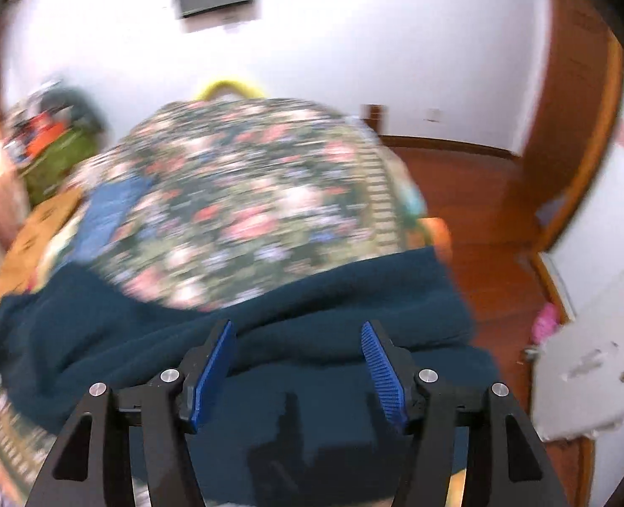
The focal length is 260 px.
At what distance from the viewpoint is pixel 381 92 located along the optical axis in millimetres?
1313

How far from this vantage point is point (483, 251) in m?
1.028

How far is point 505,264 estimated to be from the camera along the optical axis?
978 millimetres

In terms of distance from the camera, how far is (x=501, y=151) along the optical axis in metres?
1.601

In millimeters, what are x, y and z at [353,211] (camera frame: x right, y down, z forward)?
(59, -60, 367)

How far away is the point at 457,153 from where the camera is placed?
5.223ft

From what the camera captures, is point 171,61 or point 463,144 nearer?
point 171,61

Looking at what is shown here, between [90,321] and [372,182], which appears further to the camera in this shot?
[372,182]

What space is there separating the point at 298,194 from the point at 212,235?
0.451 feet

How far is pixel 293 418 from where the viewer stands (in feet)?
0.603

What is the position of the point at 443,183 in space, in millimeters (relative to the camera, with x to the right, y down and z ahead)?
(776, -414, 1347)

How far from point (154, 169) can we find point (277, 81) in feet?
3.374

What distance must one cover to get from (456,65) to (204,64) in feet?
4.923

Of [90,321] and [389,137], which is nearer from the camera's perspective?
[90,321]

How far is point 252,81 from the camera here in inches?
46.83

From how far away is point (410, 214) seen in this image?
36.5cm

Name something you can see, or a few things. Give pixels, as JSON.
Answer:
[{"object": "pants", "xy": [347, 294]}, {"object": "wooden door", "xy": [570, 122]}]

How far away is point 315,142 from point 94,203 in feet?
1.771
